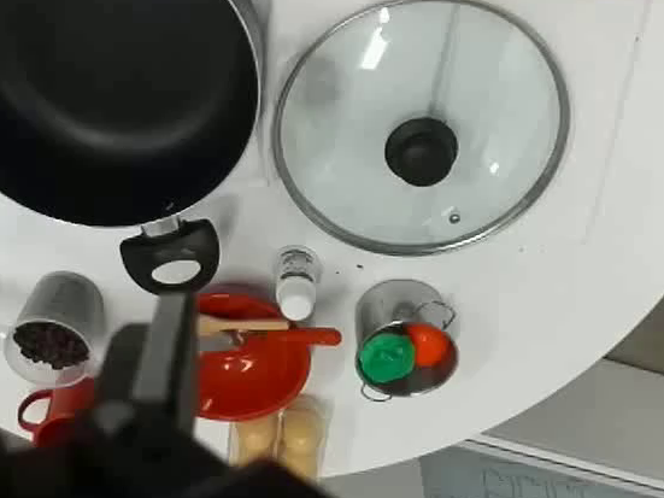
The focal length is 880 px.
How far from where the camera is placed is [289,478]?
0.319 ft

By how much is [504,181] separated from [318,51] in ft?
0.677

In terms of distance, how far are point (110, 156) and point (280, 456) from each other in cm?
40.7

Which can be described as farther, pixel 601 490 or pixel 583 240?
pixel 601 490

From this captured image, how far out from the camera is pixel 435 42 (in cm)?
71.7

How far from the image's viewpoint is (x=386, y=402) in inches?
38.05

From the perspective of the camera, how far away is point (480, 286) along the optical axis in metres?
0.873

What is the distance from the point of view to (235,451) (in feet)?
3.284

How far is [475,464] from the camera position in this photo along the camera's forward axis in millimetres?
1613

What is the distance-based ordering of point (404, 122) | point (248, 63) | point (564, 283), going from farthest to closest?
point (564, 283), point (404, 122), point (248, 63)

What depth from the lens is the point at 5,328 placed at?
87.6cm

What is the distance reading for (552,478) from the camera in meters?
1.638

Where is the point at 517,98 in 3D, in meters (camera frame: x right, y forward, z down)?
(0.154, 0.748, -0.126)

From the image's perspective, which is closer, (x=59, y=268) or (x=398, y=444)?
(x=59, y=268)

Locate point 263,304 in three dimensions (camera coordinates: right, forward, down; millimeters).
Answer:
(-67, 857, 54)

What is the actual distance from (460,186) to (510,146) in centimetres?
5.6

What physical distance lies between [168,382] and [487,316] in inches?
31.23
